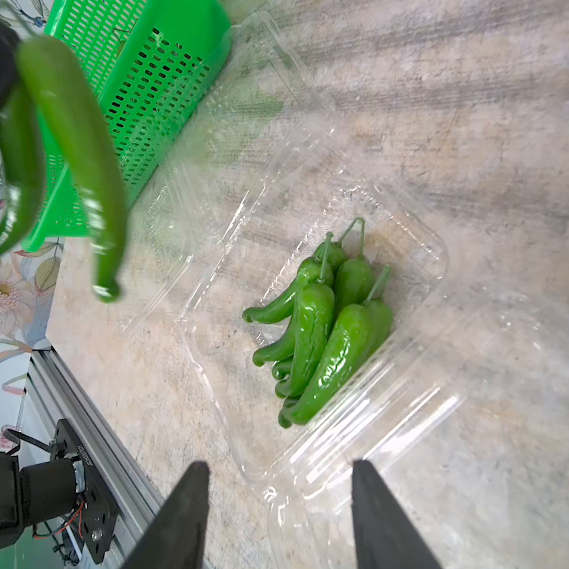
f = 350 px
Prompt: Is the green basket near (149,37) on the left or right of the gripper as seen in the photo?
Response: Left

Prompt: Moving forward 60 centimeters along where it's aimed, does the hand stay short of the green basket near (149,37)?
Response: No

